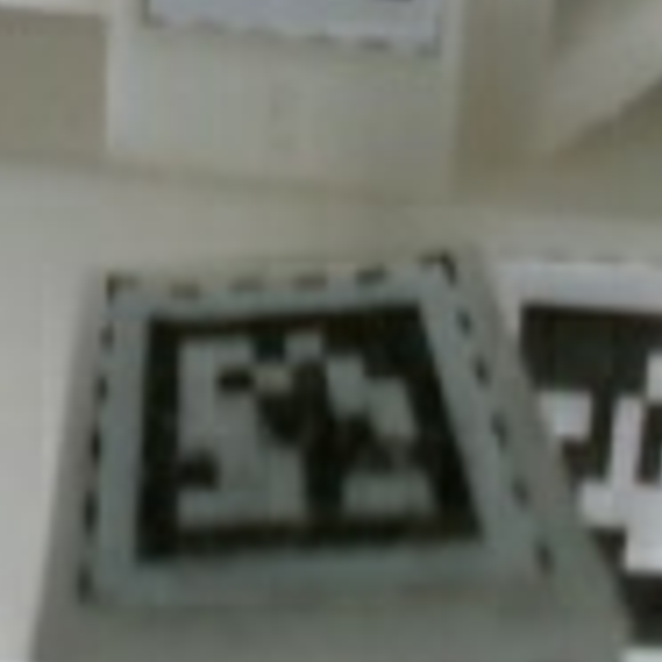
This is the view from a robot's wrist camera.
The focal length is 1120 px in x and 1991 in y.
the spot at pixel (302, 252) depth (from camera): 10 cm
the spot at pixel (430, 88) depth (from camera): 10 cm
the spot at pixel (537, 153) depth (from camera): 11 cm
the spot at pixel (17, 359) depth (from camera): 10 cm
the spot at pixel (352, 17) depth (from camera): 10 cm
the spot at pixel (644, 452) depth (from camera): 11 cm
